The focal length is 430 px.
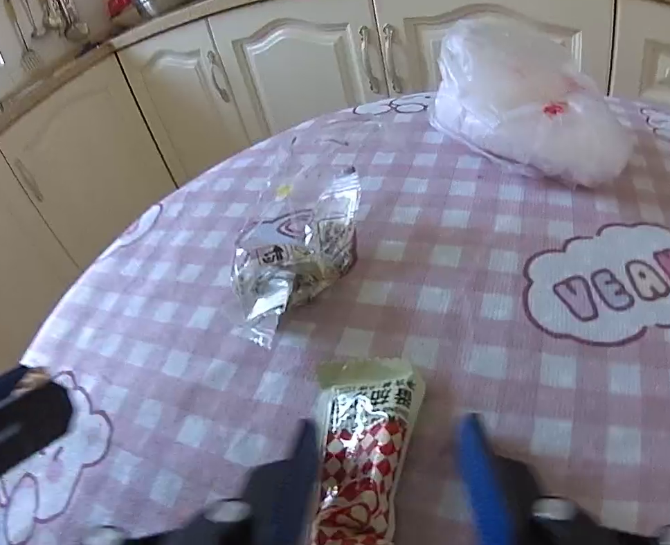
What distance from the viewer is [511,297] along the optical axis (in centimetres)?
14.9

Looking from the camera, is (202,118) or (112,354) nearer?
(112,354)

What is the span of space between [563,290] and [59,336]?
0.822 feet

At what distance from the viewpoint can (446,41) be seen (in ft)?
0.643

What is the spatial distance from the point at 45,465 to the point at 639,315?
0.255 meters

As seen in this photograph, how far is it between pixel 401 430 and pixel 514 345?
5.1 cm

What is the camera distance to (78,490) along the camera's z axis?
13.3cm

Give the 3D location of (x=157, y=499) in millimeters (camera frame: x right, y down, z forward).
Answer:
(-65, 76, 125)

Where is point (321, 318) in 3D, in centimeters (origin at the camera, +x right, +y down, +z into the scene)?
(-0.5, 1.8, 16.5)

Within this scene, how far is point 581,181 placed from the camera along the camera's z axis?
17.6 centimetres

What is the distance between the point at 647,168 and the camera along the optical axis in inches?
7.27

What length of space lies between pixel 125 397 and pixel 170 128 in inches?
46.63

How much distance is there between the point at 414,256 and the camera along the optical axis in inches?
6.93

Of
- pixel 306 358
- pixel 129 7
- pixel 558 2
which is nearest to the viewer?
pixel 306 358

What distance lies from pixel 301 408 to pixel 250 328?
0.148 ft

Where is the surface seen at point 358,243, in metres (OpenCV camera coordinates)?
(0.011, -0.013, 0.190)

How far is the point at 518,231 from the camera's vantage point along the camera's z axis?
173mm

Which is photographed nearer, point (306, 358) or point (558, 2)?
point (306, 358)

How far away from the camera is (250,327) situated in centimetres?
17.0

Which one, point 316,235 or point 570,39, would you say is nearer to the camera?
point 316,235

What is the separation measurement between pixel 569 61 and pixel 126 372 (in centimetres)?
29.1

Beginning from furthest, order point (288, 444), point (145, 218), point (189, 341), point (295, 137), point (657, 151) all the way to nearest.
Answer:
point (295, 137) → point (145, 218) → point (657, 151) → point (189, 341) → point (288, 444)

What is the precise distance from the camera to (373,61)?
735 millimetres
